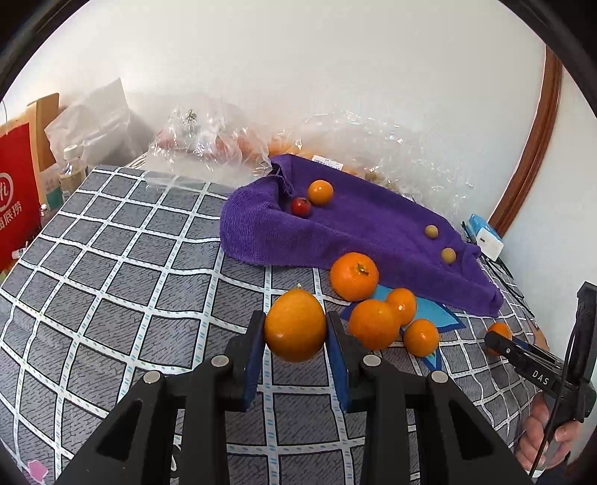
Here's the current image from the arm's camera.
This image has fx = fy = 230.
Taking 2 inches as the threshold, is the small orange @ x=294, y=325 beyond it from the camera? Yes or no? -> Yes.
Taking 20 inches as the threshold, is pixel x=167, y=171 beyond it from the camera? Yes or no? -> No.
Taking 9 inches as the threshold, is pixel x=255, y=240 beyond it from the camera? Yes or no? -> No.
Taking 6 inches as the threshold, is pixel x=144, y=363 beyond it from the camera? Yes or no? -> No.
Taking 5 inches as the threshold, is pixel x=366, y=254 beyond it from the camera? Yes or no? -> Yes.
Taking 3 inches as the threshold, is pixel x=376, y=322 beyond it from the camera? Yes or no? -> Yes.
